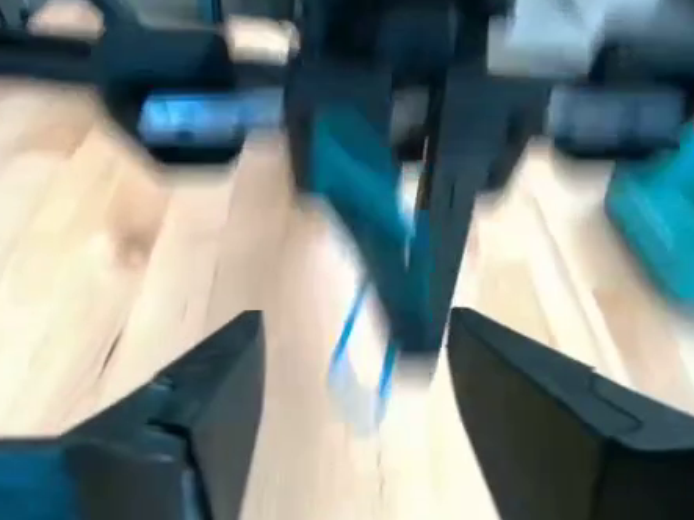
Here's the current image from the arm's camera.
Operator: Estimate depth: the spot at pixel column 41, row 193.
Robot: 38.8 centimetres.
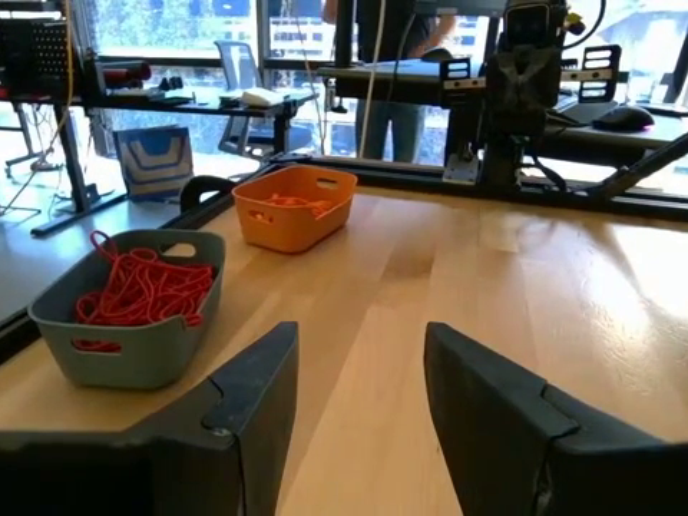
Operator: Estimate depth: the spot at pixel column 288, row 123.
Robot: 203.3 centimetres.
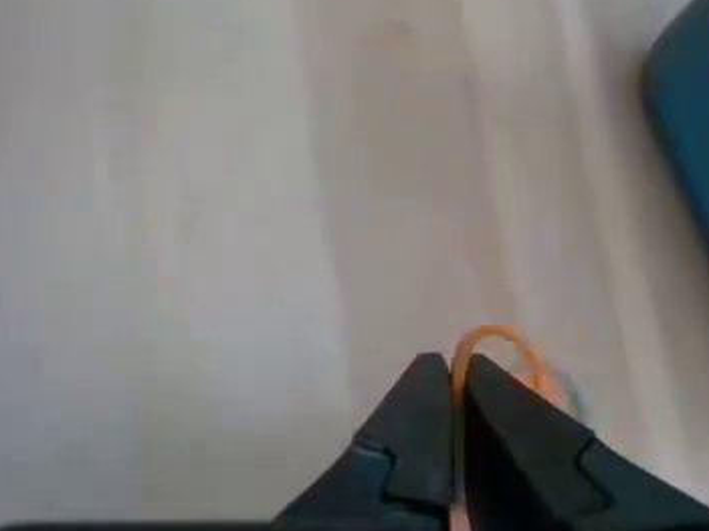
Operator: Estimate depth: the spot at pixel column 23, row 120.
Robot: 16.5 centimetres.
